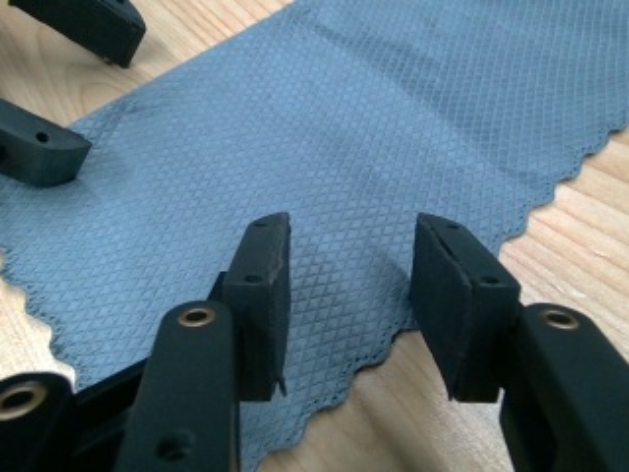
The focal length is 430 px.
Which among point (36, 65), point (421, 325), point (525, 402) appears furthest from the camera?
point (36, 65)

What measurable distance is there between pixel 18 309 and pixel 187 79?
0.093 m

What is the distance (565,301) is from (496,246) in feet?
0.070

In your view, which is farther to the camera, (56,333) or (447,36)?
(447,36)

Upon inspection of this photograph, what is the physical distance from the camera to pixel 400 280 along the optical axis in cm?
11.2

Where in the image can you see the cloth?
[344, 148]

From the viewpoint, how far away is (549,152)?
132mm

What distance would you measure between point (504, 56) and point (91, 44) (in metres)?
0.150

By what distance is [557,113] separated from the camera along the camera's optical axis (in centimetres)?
14.0

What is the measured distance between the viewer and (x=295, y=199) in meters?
0.128

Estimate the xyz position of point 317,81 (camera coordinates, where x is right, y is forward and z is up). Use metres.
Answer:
(0.001, 0.153, 0.055)

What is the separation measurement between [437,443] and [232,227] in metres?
0.070

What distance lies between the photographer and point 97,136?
0.467 ft

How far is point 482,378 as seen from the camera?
7.0 centimetres

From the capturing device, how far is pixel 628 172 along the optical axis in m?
0.127

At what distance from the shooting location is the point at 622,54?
0.153 metres

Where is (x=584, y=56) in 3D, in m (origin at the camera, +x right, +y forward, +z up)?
(0.098, 0.153, 0.065)

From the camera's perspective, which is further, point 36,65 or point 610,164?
point 36,65
